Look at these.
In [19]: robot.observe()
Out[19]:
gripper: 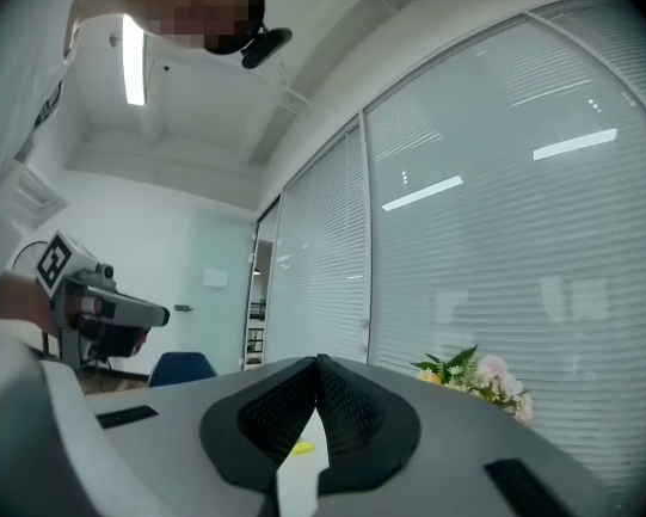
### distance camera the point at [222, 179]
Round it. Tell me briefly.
About 8 feet from the camera.

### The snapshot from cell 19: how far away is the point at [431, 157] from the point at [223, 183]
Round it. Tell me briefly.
Straight line: 9 feet.

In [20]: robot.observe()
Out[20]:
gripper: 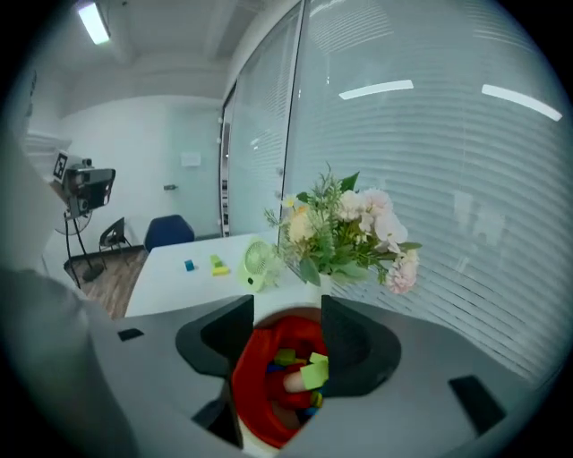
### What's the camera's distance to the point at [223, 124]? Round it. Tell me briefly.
That's 6 feet.

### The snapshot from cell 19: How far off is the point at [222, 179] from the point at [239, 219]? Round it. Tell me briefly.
Estimated: 2 feet.

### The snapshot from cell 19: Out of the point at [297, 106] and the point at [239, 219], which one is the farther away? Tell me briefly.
The point at [239, 219] is more distant.

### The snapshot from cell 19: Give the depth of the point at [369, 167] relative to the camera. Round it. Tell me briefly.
It's roughly 3 feet from the lens.

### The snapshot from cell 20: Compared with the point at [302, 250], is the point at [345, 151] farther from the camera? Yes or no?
Yes.

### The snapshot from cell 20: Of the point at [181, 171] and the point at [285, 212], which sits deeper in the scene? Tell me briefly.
The point at [181, 171] is further.

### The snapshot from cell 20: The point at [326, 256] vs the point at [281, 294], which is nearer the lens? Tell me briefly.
The point at [326, 256] is nearer the lens.

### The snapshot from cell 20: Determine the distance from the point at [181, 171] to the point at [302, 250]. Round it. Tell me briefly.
Estimated: 8 feet.

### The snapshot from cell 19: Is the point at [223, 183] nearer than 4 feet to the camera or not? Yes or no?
No.

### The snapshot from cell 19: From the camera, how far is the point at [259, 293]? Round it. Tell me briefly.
Roughly 8 feet.

